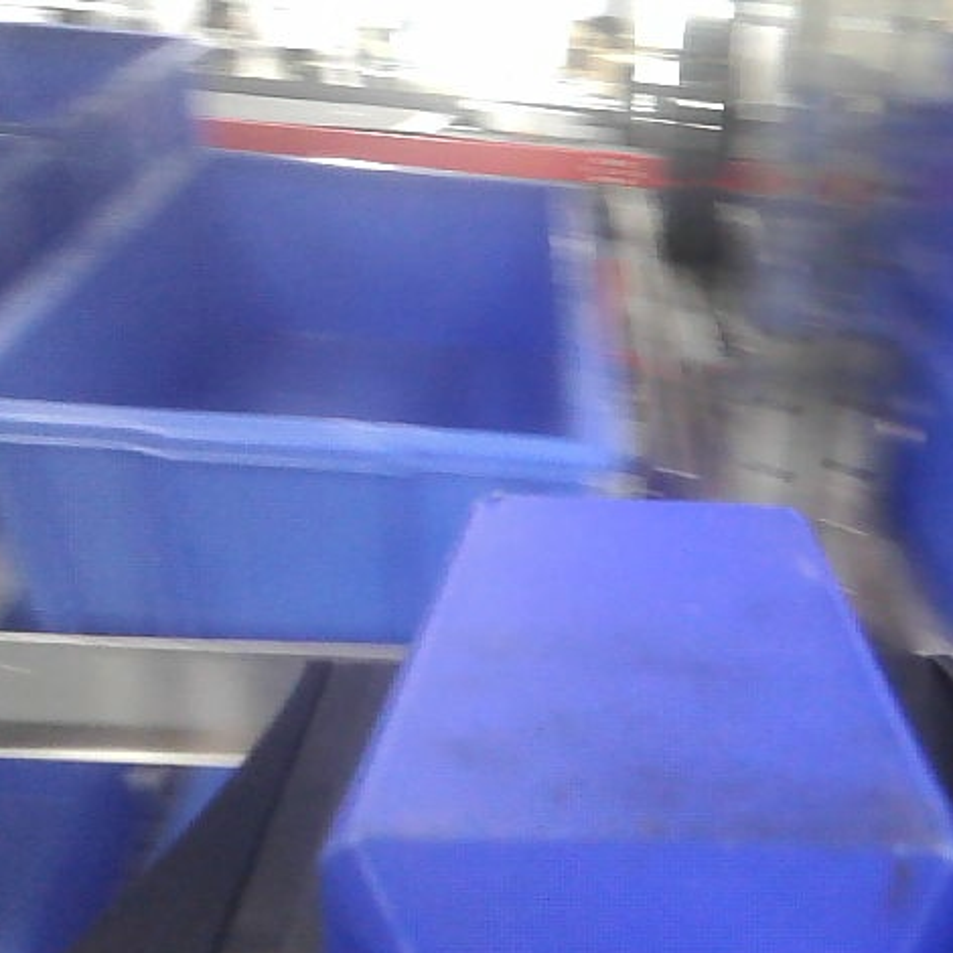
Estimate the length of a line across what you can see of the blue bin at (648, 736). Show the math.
Actual size: about 4.2 cm
Edge pixels: (376, 736), (909, 736)
Size in the image = 909 - 376 = 533 px
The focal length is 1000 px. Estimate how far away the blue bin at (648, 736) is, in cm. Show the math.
Distance = focal length * actual size / size in the image = 1000 * 4.2 / 533 = 7.9 cm
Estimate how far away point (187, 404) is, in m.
0.827
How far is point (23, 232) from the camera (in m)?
0.743
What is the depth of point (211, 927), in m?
0.075
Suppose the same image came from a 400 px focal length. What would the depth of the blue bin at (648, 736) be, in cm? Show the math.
Distance = focal length * actual size / size in the image = 400 * 4.2 / 533 = 3.2 cm
